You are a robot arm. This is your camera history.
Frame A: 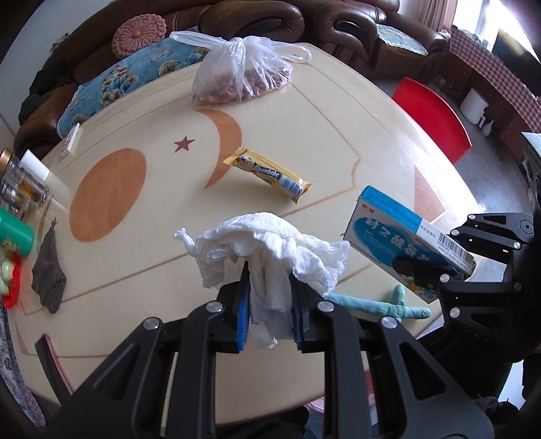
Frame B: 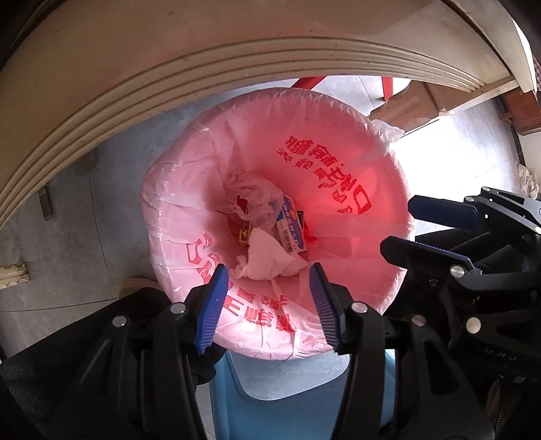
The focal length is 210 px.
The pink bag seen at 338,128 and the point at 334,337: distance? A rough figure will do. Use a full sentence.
The vector from the pink bag seen at 338,128 to the point at 334,337 has a length of 198 mm.
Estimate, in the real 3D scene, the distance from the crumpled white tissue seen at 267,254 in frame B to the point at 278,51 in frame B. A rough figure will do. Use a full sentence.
The distance of the crumpled white tissue seen at 267,254 in frame B from the point at 278,51 in frame B is about 269 mm.
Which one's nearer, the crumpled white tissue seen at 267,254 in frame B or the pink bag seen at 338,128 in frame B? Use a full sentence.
Of the two, the crumpled white tissue seen at 267,254 in frame B and the pink bag seen at 338,128 in frame B, the one nearest the camera is the pink bag.
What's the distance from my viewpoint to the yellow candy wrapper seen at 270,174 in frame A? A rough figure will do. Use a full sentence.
In camera coordinates, the yellow candy wrapper seen at 270,174 in frame A has a depth of 242 mm.
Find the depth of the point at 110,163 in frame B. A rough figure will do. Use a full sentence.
The depth of the point at 110,163 in frame B is 381 mm.
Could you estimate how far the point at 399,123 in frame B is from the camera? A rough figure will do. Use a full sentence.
Along the camera's viewing axis, the point at 399,123 in frame B is 277 mm out.
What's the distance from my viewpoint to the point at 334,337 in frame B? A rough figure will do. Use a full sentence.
The distance between the lens and the point at 334,337 in frame B is 71 mm.
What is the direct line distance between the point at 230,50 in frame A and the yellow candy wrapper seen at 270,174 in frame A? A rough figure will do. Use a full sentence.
Measured in 3D, the distance from the point at 230,50 in frame A to the yellow candy wrapper seen at 270,174 in frame A is 270 mm.
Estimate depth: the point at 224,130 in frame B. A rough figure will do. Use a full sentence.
The point at 224,130 in frame B appears at a camera distance of 176 mm.
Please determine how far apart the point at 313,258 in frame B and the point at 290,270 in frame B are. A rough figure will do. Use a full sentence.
The estimated distance from the point at 290,270 in frame B to the point at 313,258 in frame B is 43 mm.
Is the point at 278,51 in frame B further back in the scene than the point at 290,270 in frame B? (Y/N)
N.
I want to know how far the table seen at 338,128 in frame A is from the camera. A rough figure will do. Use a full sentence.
The table seen at 338,128 in frame A sits 317 mm from the camera.
